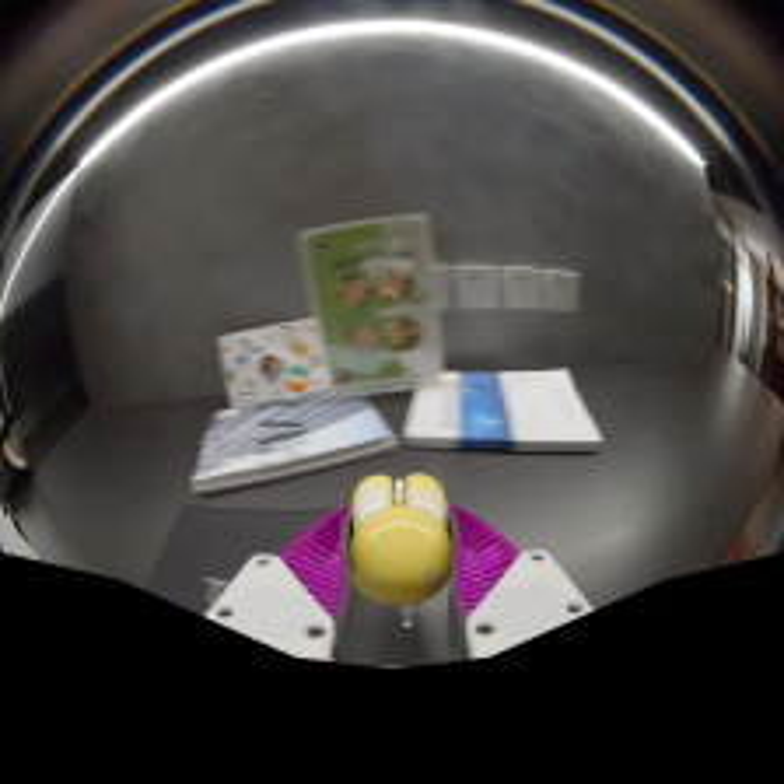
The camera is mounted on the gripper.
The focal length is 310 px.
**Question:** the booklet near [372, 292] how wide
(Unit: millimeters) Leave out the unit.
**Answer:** 199

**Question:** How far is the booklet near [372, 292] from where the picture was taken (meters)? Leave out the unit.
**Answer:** 0.497

